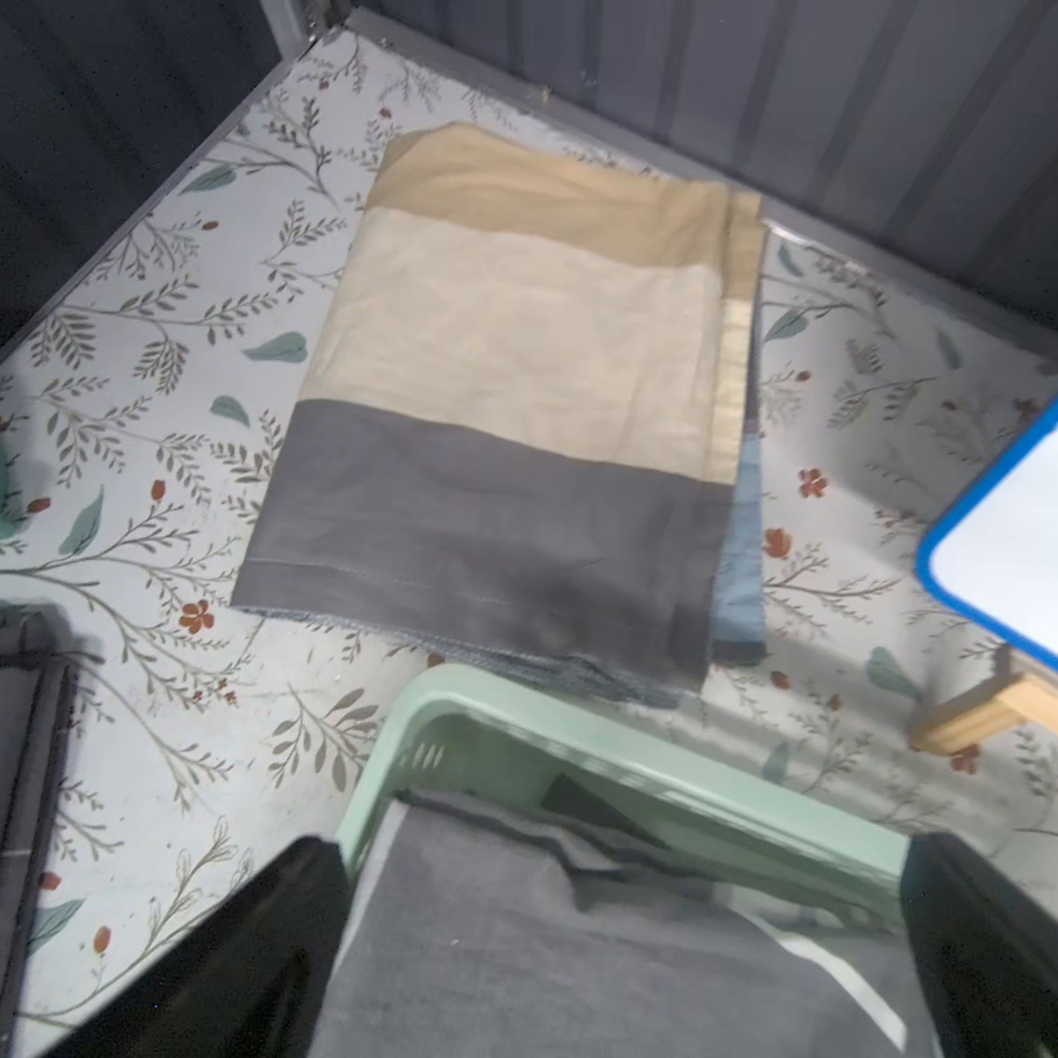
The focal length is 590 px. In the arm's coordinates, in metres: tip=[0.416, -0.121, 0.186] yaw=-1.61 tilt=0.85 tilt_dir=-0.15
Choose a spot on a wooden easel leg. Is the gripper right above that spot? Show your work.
Wooden easel leg: pixel (967, 718)
Spot straight below the gripper: (570, 811)
Offset right in the picture ≈ 0.168 m
Offset up in the picture ≈ 0.034 m
Picture right, in the arm's axes = (cos(yaw), sin(yaw)) = (cos(-1.61), sin(-1.61)) = (-0.039, -0.999)
Picture up, in the arm's axes = (-sin(yaw), cos(yaw)) = (0.999, -0.039)
Move = offset right · picture right + offset up · picture up = 0.168 · (-0.039, -0.999) + 0.034 · (0.999, -0.039) = (0.027, -0.169) m
Goal = tip + move = (0.416, -0.121) + (0.027, -0.169) = (0.443, -0.290) m
Distance to move = √(0.027² + (-0.169)²) = 0.171 m
Lined up (within 0.02 m)? 0.171 ≥ 0.02, so no
